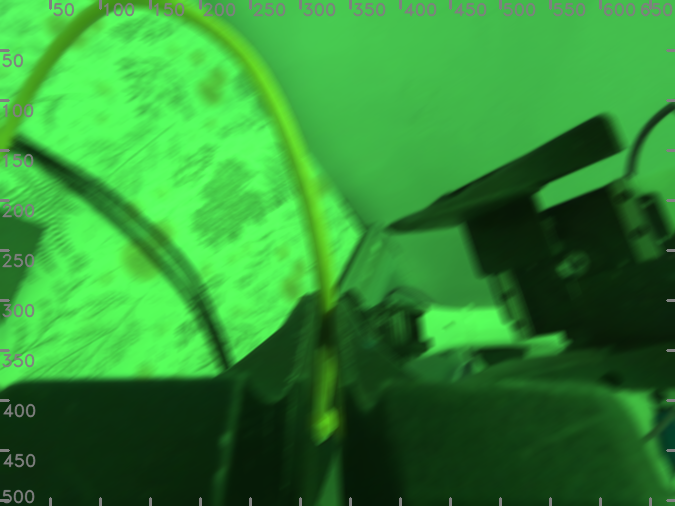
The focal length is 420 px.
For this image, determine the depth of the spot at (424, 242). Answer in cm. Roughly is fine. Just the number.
83
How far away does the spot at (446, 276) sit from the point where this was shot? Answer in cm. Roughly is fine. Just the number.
86
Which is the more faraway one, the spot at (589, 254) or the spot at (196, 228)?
spot at (196, 228)
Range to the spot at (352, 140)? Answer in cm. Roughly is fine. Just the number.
73
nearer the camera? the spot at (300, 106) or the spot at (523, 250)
spot at (523, 250)
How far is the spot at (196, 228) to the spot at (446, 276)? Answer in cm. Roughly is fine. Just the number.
54
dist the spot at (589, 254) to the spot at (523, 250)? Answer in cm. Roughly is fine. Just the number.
3
